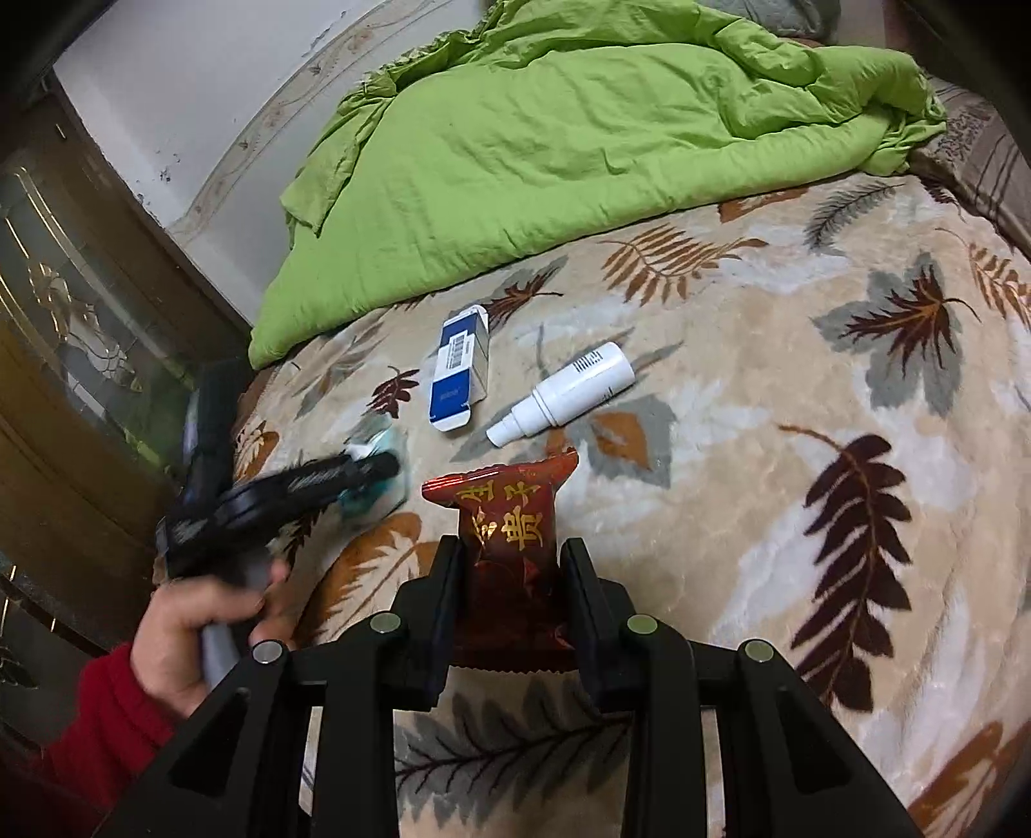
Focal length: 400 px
<question>The white spray bottle located at (566, 394): how wide?</question>
<answer>3.0 cm</answer>
<question>distance the dark red wrapper located at (508, 503) and the tissue pack located at (364, 506)</question>
<answer>21.7 cm</answer>
<question>What's the physical length of the white spray bottle located at (566, 394)?</question>
<answer>10.0 cm</answer>
<question>If you measured straight from the white spray bottle located at (566, 394) to the crumpled green duvet located at (580, 129) with a ruler, what would you get?</question>
<answer>40.9 cm</answer>
<question>How far back from the lens is the crumpled green duvet located at (580, 129)?</question>
<answer>38.4 cm</answer>
<question>If I'm looking through this camera, how far away is the dark red wrapper located at (508, 503)?</question>
<answer>11.1 cm</answer>
